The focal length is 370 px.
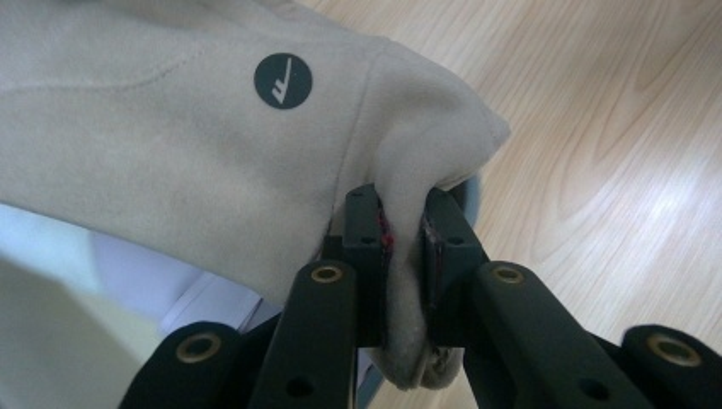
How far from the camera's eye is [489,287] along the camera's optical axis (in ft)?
0.220

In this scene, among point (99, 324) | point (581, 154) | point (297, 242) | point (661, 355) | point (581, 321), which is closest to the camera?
point (661, 355)

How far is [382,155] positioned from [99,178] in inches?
3.24

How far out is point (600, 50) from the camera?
8.60 inches

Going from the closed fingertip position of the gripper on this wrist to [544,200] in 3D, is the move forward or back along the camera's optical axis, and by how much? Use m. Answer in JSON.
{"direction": "forward", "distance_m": 0.088}

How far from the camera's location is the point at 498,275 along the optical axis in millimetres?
71

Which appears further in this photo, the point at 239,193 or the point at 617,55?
the point at 617,55

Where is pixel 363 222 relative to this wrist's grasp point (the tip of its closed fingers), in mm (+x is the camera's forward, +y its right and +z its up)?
(-27, -10, 2)

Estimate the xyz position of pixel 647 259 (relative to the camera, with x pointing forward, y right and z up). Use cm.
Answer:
(18.3, 14.4, -2.8)

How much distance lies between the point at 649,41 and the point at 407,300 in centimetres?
23.5

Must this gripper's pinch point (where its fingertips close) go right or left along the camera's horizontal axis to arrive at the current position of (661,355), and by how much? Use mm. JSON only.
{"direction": "right", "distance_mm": 34}

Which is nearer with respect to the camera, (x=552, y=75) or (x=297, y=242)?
(x=297, y=242)

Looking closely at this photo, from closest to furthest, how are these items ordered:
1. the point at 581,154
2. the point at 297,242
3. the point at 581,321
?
the point at 297,242 → the point at 581,321 → the point at 581,154

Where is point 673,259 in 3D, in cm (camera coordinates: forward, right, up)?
(18.0, 15.5, -2.8)

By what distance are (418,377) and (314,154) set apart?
0.068m

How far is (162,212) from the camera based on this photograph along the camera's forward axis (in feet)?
0.336

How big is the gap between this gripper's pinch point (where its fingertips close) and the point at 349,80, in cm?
5.0

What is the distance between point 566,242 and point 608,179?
0.042m

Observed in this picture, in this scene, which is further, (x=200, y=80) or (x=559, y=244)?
(x=559, y=244)

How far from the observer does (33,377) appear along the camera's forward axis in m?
0.228

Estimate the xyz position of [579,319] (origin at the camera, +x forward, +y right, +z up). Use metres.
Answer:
(0.181, 0.109, -0.057)

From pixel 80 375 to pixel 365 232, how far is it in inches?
9.55

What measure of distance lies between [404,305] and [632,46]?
0.230 meters

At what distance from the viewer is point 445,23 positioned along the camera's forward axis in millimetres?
245

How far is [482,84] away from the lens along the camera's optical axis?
227 millimetres

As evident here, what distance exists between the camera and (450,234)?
0.078m

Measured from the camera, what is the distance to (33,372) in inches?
9.03
